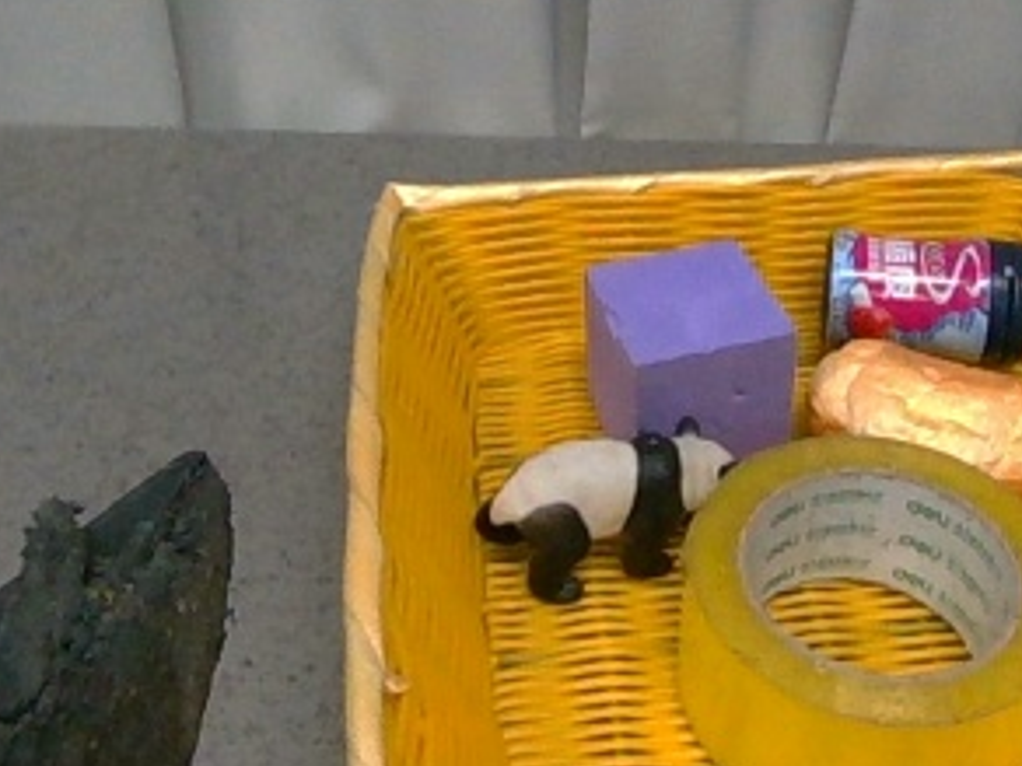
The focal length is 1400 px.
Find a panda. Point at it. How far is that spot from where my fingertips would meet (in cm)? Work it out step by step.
Where the fingertips would meet: at (811, 502), depth ≈ 10.2 cm
Panda: at (582, 491), depth ≈ 43.2 cm
Forward = object depth - fingertip depth = 43.2 - 10.2 = 33.0 cm
Right of the fingertips ≈ -3.7 cm
Down from the fingertips ≈ 5.7 cm
Total distance = √(forward² + right² + down²) = √(33.0² + (-3.7)² + 5.7²) = 33.7 cm
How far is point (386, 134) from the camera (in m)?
0.699
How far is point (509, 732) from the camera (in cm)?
39.9
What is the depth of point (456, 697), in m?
0.382
